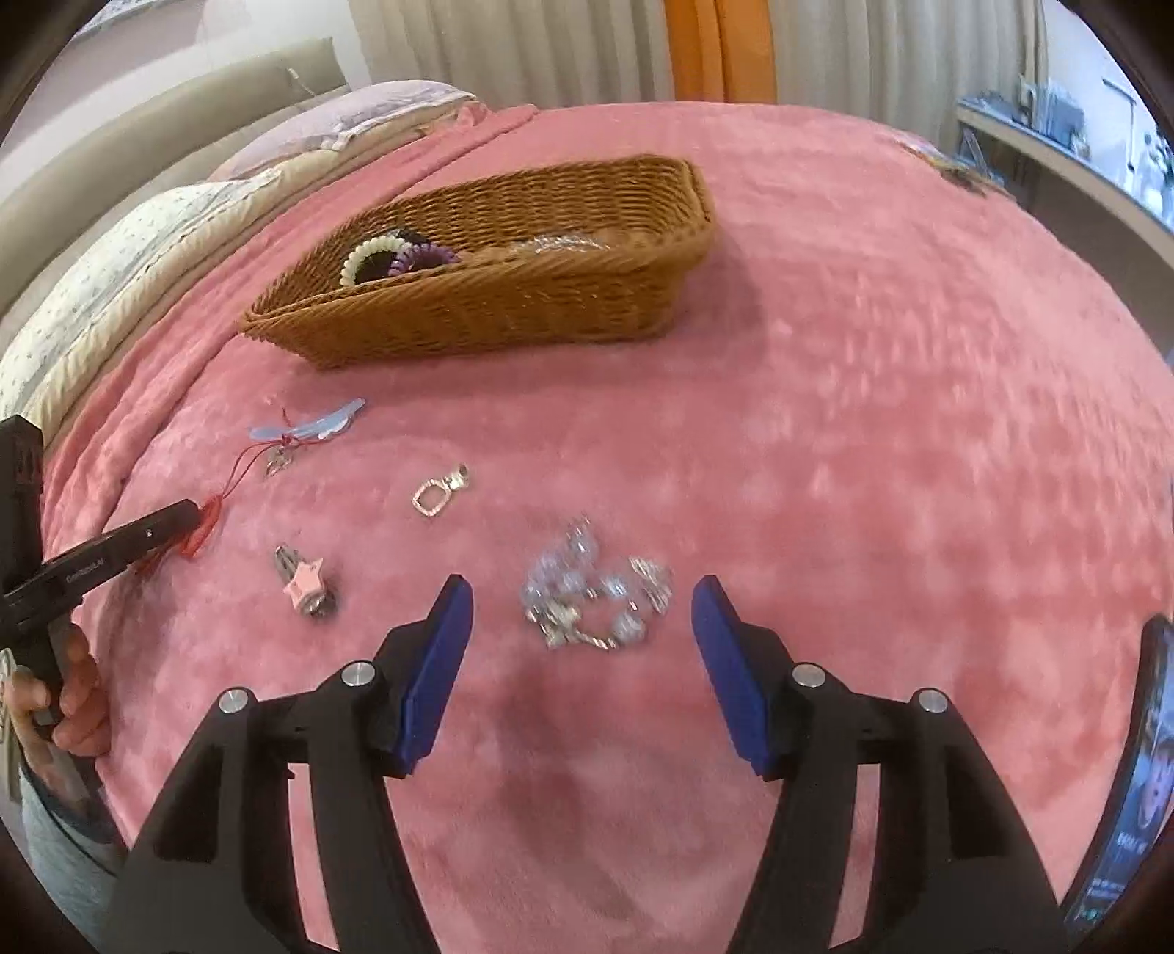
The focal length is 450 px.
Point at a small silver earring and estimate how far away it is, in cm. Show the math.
Location: (439, 494)
Endpoints: (417, 511), (464, 465)
Size in the image = √((464 − 417)² + (511 − 465)²) = 66 px
Physical size ≈ 2.7 cm
Distance = focal length × physical size ÷ size in the image = 450 × 2.7 ÷ 66 = 18.4 cm
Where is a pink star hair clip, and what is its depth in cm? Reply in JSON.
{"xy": [301, 580], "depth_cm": 14.9}
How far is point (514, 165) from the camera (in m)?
0.535
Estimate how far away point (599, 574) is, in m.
0.147
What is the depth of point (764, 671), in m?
0.076
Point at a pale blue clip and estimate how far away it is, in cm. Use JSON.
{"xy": [316, 428], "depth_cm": 22.2}
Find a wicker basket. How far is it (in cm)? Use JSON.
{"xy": [514, 294], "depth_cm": 19.1}
